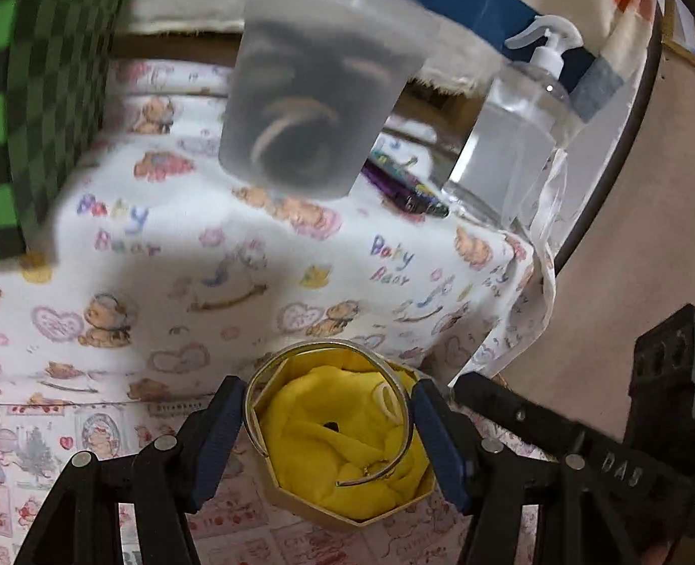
Tell which is farther away: the gold octagonal box at (353, 512) or pixel (495, 94).
[1] pixel (495, 94) [2] the gold octagonal box at (353, 512)
-> [1]
Tell me the distance between pixel (281, 311) and the gold octagonal box at (353, 512).
[1] 17 centimetres [2] 12 centimetres
-> [2]
depth from camera for pixel (121, 216)
[1] 5 centimetres [2] 28 centimetres [3] 16 centimetres [4] 9 centimetres
-> [4]
Tell me the distance from the camera to pixel (281, 311).
[1] 35 centimetres [2] 76 centimetres [3] 16 centimetres
-> [3]
Could you estimate how far pixel (530, 269) is from the camera?
[1] 25 centimetres [2] 64 centimetres [3] 16 centimetres [4] 40 centimetres
-> [1]
Depth estimate for pixel (563, 159), please.
[1] 14 centimetres [2] 22 centimetres
-> [2]
How far does the camera sit from pixel (443, 462)?
[1] 3 centimetres [2] 16 centimetres [3] 7 centimetres
-> [3]
